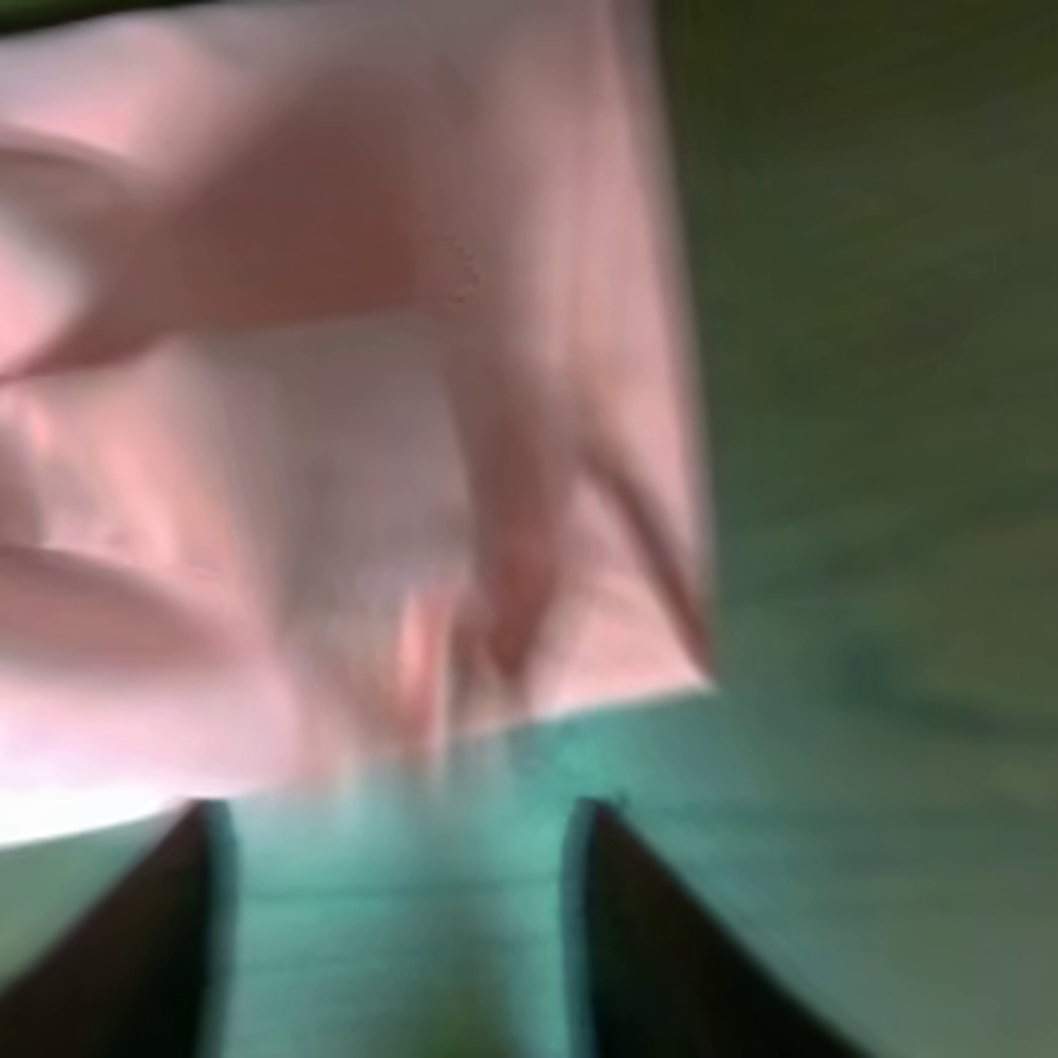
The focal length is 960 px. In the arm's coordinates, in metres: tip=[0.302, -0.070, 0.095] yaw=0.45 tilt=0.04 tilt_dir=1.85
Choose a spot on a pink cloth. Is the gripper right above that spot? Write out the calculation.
Pink cloth: pixel (86, 471)
Spot straight below the gripper: (399, 499)
Error right in the picture ≈ -0.063 m
Error up in the picture ≈ 0.005 m
Picture right, in the arm's axes = (cos(yaw), sin(yaw)) = (cos(0.45), sin(0.45)) = (0.900, 0.435)
Picture up, in the arm's axes = (-sin(yaw), cos(yaw)) = (-0.435, 0.900)
Move = error right × picture right + error up × picture up = -0.063 × (0.900, 0.435) + 0.005 × (-0.435, 0.900) = (-0.059, -0.023) m
New position = tip + move = (0.302, -0.070) + (-0.059, -0.023) = (0.243, -0.093) m
Length of the move = √((-0.059)² + (-0.023)²) = 0.063 m
Lined up (within 0.02 m)? 0.063 ≥ 0.02, so no
